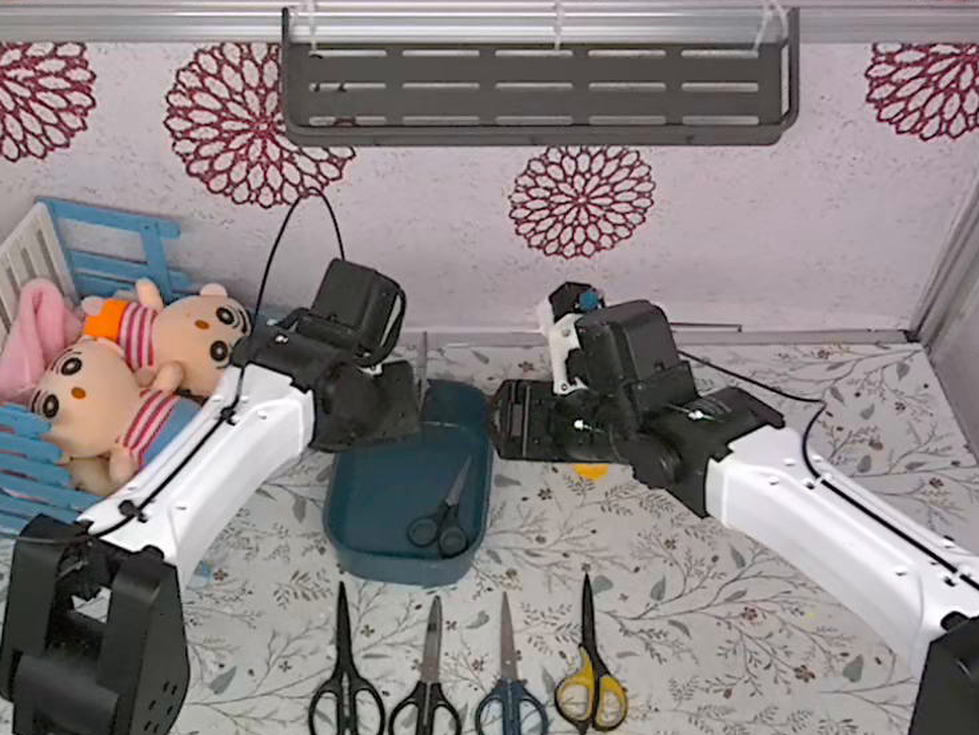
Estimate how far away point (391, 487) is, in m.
1.090
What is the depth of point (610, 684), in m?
0.942
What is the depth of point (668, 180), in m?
1.150
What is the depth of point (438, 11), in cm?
94.0
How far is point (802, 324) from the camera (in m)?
1.282
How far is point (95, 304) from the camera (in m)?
1.060
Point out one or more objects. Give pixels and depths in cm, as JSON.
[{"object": "small black handled scissors", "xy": [451, 539], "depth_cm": 104.8}, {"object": "all black scissors", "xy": [346, 704], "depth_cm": 93.1}, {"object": "yellow black scissors", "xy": [588, 695], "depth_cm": 93.6}, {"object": "black handled steel scissors", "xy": [427, 718], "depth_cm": 92.5}, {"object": "blue handled scissors", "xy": [512, 712], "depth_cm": 92.8}, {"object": "pink plush toy", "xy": [50, 327], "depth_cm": 105.9}]
